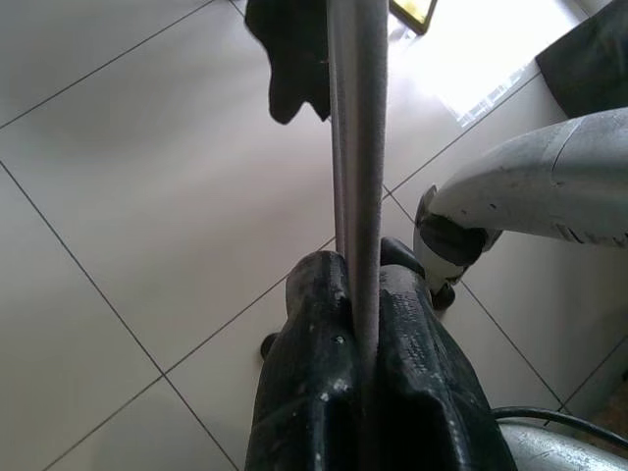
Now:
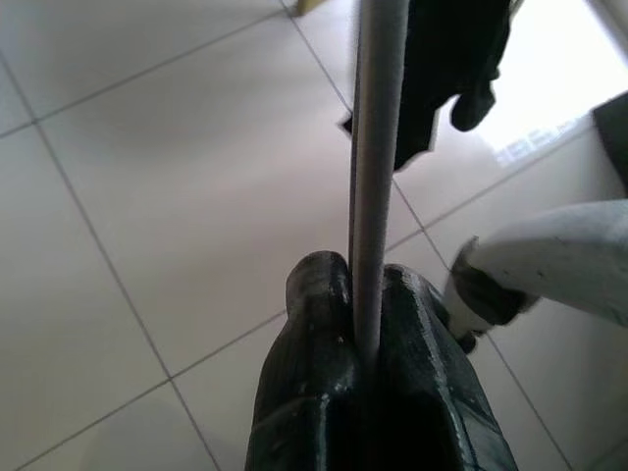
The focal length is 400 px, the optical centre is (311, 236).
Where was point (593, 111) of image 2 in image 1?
[536, 58]
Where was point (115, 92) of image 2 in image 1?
[62, 98]
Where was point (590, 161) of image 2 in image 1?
[539, 106]
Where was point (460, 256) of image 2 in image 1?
[422, 206]
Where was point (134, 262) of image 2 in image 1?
[109, 266]
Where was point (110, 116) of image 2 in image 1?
[60, 123]
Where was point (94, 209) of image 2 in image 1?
[59, 219]
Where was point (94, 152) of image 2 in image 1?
[50, 162]
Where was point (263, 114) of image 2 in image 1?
[217, 101]
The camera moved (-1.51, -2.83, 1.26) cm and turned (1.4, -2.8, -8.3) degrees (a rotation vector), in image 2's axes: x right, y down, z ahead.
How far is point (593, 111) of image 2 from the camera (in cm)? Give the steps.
In image 1: (536, 58)
Lens distortion: small
Corrected for the turn = (536, 58) rotated by (-1.4, 2.8, 8.3) degrees = (584, 101)
Disparity in y = 101 - 111 = -10 px
Pixels from centre = 101 - 236 = -135 px
Depth = (focal length × move down - pixels from centre × move ahead) / disparity = (400 × (-2.83) - (-135) × 1.26) / (-10) = (-1132 - (-170.1)) / (-10) = -961.9 / (-10) = 96.2 cm
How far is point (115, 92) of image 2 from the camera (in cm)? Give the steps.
In image 1: (62, 98)
Lens distortion: small
Corrected for the turn = (62, 98) rotated by (-1.4, 2.8, 8.3) degrees = (111, 81)
Disparity in y = 81 - 92 = -11 px
Pixels from centre = 81 - 236 = -155 px
Depth = (focal length × move down - pixels from centre × move ahead) / disparity = (400 × (-2.83) - (-155) × 1.26) / (-11) = (-1132 - (-195.3)) / (-11) = -936.7 / (-11) = 85.2 cm
